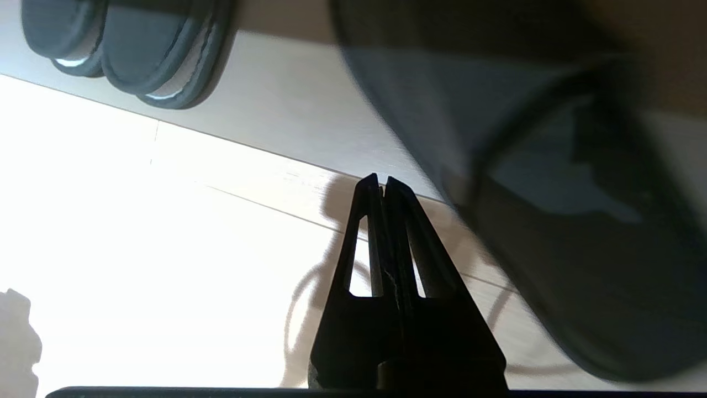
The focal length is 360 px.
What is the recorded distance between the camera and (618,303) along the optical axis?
0.193 metres

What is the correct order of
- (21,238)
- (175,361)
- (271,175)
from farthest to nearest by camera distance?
(21,238) → (175,361) → (271,175)

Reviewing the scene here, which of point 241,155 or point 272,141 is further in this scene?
point 241,155

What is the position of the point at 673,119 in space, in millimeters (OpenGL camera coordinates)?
(143, 35, -157)

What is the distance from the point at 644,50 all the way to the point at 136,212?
1.347ft

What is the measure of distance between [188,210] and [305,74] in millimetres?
200

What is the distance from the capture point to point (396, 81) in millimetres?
180

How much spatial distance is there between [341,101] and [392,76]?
0.116ft

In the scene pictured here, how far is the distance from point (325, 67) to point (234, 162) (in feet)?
0.493

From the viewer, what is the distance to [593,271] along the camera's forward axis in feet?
0.614

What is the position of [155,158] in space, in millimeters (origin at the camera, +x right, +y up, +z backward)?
(-194, 39, -346)

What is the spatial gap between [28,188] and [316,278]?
37.3 cm

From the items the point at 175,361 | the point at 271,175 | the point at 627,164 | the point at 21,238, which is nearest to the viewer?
the point at 627,164

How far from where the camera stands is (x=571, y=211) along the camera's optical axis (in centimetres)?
17.8

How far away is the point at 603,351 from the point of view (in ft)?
0.689

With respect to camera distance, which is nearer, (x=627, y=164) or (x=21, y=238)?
(x=627, y=164)

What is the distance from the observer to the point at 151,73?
0.217 meters

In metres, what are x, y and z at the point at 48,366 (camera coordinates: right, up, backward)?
(-0.359, -0.198, -0.414)

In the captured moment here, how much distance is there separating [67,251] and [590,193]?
1.619ft

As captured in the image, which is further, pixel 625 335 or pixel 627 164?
pixel 625 335

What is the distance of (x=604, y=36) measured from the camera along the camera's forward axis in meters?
0.155

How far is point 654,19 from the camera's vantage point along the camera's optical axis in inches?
5.95

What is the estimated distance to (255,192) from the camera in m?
0.311
